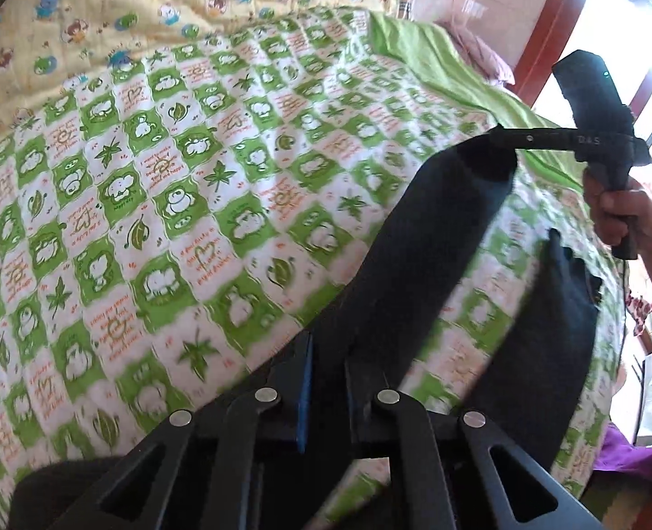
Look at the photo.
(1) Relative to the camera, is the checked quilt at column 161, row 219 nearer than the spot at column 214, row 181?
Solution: Yes.
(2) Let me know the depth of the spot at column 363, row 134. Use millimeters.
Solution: 268 mm.
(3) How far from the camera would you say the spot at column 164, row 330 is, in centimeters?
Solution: 15.0 cm.
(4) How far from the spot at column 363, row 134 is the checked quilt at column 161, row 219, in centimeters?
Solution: 21.0 cm.
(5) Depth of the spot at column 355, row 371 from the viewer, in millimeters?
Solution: 92 mm.
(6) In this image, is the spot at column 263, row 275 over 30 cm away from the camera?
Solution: No.
